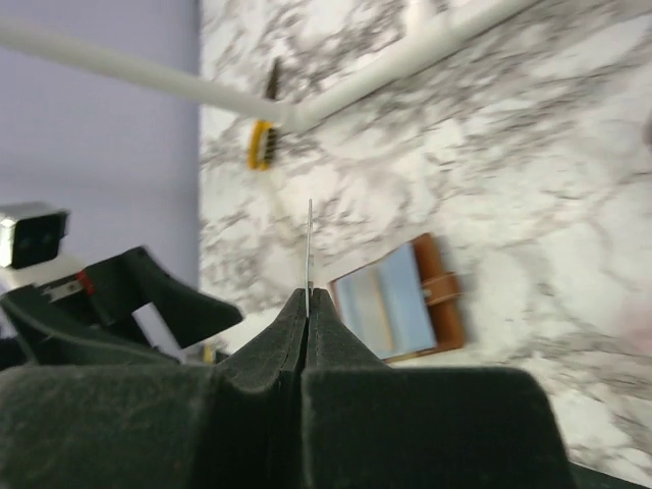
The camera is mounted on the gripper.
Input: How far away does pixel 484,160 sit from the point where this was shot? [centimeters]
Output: From the viewpoint of this photo, pixel 484,160 is 34 cm away.
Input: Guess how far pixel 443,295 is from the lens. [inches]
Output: Pixel 443,295 is at a depth of 13 in.
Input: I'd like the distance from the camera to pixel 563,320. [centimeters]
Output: Pixel 563,320 has a depth from the camera of 29 cm.
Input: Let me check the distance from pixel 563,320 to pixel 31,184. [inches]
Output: The distance of pixel 563,320 from pixel 31,184 is about 30 in.
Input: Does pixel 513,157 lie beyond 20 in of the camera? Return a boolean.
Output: False
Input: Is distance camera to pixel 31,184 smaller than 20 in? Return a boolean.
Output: False
